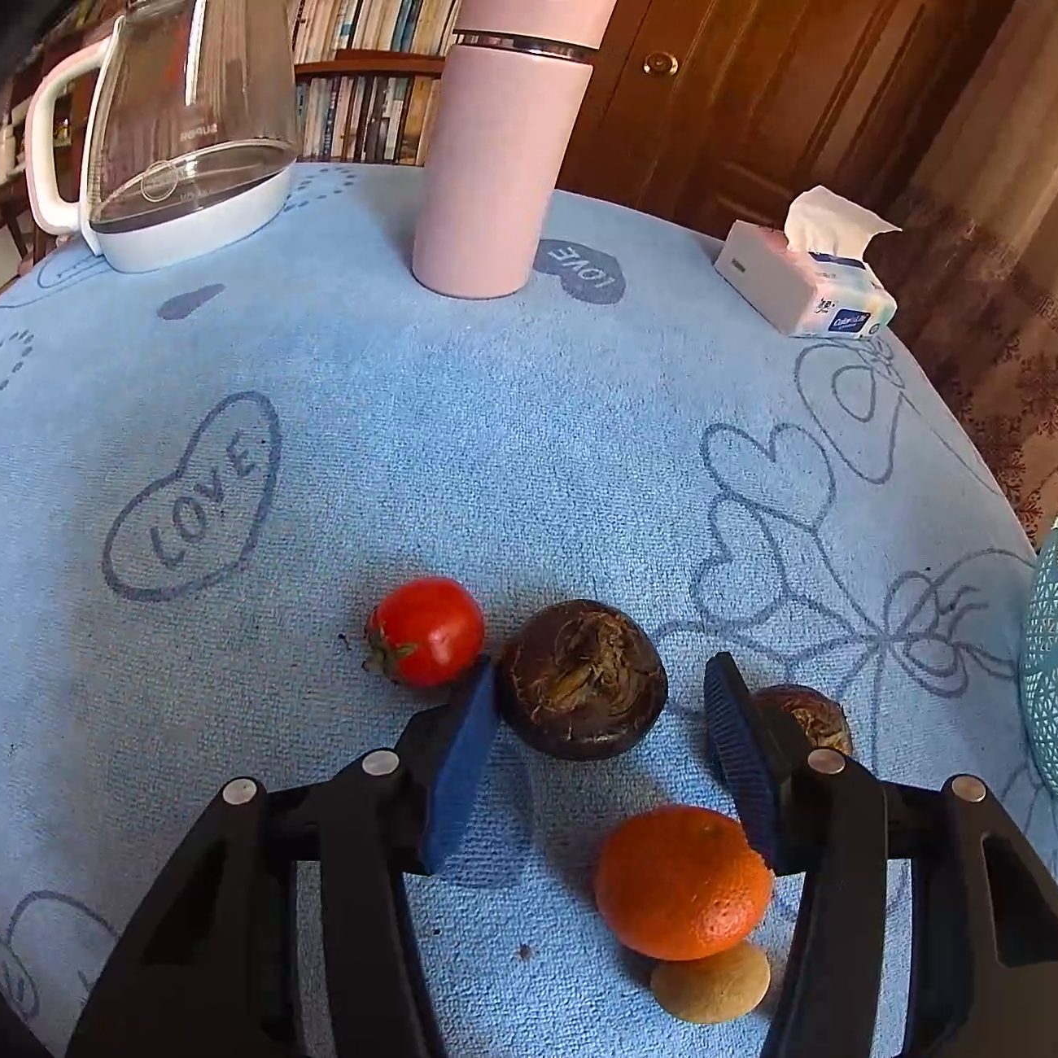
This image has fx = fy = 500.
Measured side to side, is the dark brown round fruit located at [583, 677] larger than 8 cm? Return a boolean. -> False
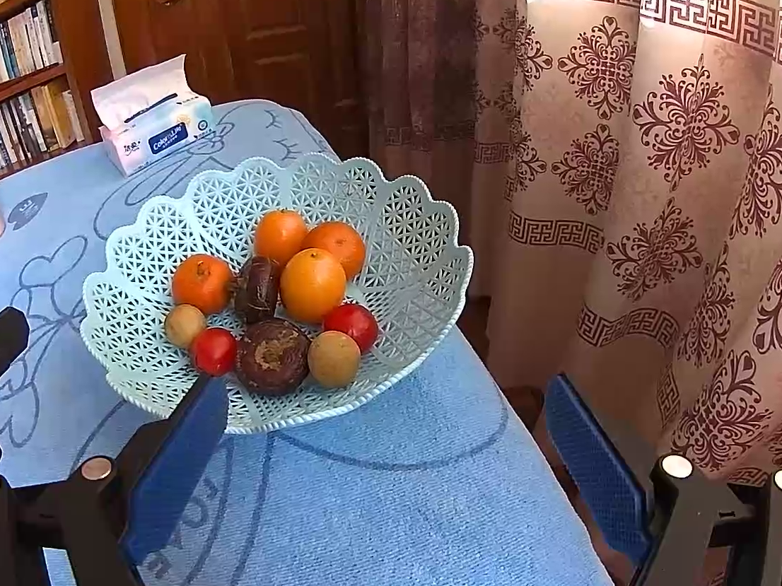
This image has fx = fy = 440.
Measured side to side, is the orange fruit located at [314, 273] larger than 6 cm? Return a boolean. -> False
